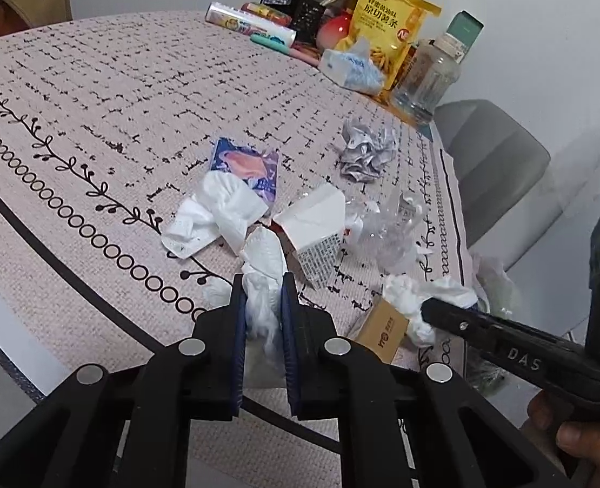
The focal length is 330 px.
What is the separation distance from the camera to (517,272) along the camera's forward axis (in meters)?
1.21

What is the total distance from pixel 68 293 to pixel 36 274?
23 millimetres

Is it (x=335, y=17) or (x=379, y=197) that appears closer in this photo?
(x=379, y=197)

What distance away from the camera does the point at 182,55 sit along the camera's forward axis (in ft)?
1.33

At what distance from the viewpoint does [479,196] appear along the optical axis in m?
0.86

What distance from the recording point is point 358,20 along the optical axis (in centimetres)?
69.9

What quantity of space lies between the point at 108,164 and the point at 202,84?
0.21 meters

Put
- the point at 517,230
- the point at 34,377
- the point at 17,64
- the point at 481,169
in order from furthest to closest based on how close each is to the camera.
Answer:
the point at 517,230, the point at 481,169, the point at 17,64, the point at 34,377

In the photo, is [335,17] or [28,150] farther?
[335,17]

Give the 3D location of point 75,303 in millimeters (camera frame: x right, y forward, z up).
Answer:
(-116, 144, -36)

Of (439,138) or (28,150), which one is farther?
(439,138)

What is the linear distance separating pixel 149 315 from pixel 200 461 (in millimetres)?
83

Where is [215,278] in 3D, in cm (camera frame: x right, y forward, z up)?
(-5.2, 20.1, -2.2)

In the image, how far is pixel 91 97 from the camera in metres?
0.25

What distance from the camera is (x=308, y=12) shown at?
815 mm

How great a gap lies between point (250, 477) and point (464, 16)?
45.90 inches

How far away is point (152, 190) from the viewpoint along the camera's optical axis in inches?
8.69

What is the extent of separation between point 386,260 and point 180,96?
27.5 cm

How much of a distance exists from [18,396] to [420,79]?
2.762ft

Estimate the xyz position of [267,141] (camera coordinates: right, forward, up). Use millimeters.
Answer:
(-34, 339, 108)

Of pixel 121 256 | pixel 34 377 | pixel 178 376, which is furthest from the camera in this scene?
pixel 121 256

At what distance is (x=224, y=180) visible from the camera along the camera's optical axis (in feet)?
0.69

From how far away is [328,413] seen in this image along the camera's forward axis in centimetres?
7.0
